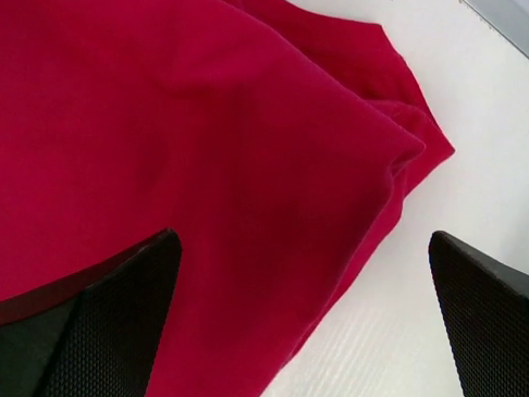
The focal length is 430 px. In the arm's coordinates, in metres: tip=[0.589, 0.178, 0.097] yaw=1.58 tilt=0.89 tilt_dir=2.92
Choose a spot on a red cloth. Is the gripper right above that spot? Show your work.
Red cloth: at (137, 103)
Going straight down, the gripper lands at: (293, 232)
Offset right in the image ≈ -0.058 m
Offset up in the image ≈ 0.051 m
Image right, in the arm's axes = (cos(yaw), sin(yaw)) = (cos(1.58), sin(1.58)) = (-0.009, 1.000)
Image up, in the arm's axes = (-sin(yaw), cos(yaw)) = (-1.000, -0.009)
Move = offset right * image right + offset up * image up = -0.058 * (-0.009, 1.000) + 0.051 * (-1.000, -0.009) = (-0.050, -0.058) m
Goal = tip + move = (0.589, 0.178) + (-0.050, -0.058) = (0.539, 0.120) m
Length of the move = sqrt((-0.050)^2 + (-0.058)^2) = 0.077 m
Lined up (within 0.02 m)? 0.077 >= 0.02, so no
